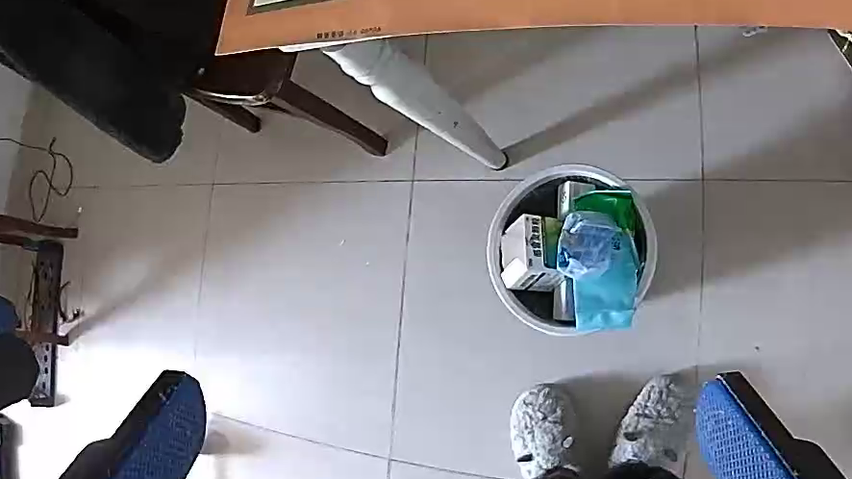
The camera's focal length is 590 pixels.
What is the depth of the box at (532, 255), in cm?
85.7
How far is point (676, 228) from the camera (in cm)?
105.4
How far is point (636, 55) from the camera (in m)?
1.14
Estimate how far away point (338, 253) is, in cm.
131.2
